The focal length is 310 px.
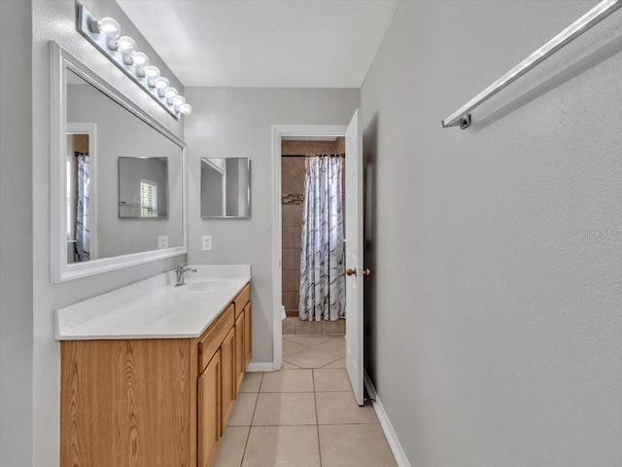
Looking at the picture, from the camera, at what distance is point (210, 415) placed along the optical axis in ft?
4.78

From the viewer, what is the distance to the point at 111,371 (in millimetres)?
1251

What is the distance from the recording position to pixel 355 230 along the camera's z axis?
2.17 metres

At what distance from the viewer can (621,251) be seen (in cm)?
52

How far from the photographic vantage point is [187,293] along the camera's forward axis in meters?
2.05

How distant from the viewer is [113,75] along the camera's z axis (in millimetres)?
1629

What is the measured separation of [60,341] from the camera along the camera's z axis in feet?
4.06

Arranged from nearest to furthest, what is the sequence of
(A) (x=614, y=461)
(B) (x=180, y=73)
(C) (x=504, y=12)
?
(A) (x=614, y=461), (C) (x=504, y=12), (B) (x=180, y=73)

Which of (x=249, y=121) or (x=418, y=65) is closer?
(x=418, y=65)

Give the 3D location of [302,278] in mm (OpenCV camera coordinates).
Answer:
(-100, 545, 3746)

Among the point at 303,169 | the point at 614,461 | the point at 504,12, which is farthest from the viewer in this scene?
the point at 303,169

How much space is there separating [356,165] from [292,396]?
1.72 meters

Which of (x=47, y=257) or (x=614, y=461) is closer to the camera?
(x=614, y=461)

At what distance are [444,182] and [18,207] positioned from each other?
60.5 inches

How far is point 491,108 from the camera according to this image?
85 centimetres

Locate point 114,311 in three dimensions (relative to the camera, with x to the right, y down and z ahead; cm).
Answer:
(-100, 40, 158)

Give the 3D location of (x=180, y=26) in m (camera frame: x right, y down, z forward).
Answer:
(-0.79, -1.25, 1.88)

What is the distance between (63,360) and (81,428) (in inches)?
11.1

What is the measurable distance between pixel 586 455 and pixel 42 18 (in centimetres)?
202

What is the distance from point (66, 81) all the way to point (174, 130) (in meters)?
1.16

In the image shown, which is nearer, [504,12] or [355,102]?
[504,12]

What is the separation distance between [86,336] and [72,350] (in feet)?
0.32

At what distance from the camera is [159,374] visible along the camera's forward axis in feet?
4.13
